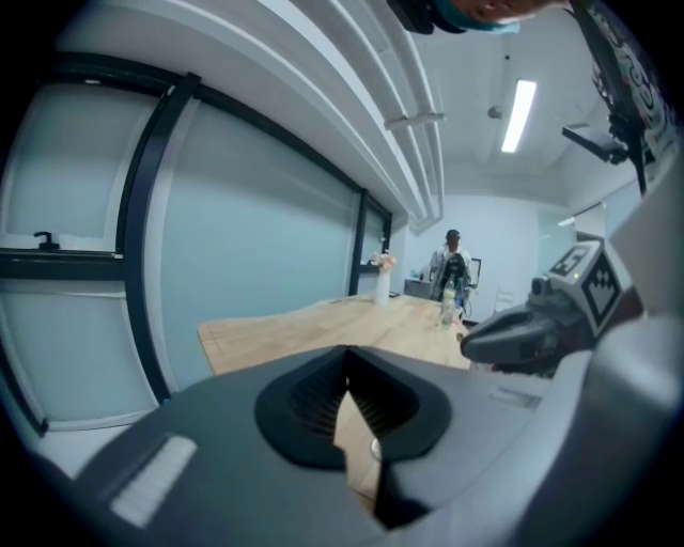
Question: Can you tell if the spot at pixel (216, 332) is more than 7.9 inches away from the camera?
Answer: yes

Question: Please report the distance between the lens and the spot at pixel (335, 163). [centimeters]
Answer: 126.0 centimeters

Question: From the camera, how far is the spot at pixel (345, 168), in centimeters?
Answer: 132.0 centimeters

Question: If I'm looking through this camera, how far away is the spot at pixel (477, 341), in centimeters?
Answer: 13.3 centimeters

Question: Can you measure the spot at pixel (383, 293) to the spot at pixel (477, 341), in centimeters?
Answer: 89.9 centimeters

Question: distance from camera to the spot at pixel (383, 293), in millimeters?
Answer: 1020 millimeters

